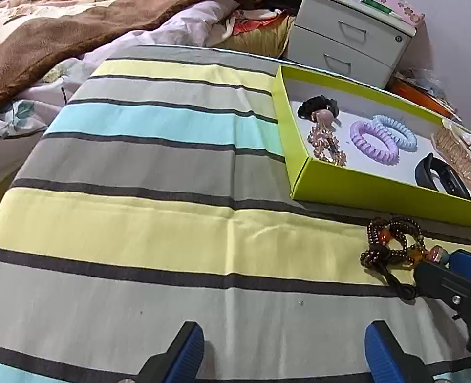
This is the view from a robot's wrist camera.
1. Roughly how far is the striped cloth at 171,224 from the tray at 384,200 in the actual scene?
~14 cm
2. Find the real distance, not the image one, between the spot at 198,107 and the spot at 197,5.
~60 cm
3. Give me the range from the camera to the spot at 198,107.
~25 cm
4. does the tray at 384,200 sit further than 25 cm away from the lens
no
